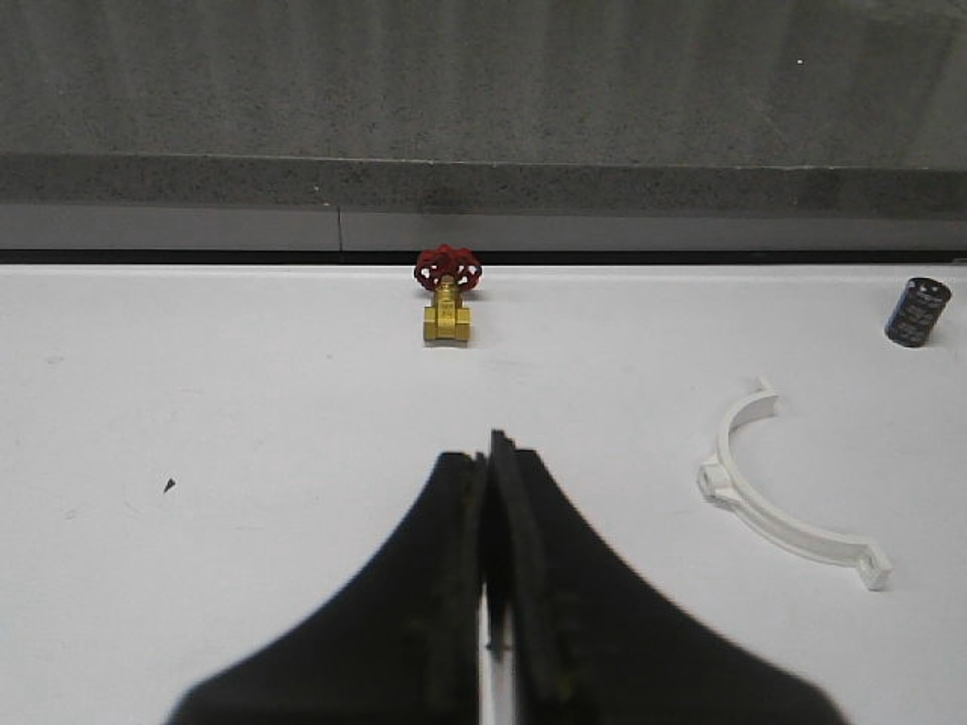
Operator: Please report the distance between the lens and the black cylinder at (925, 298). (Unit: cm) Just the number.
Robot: 52.6
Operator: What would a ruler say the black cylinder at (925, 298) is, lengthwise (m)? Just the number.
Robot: 0.051
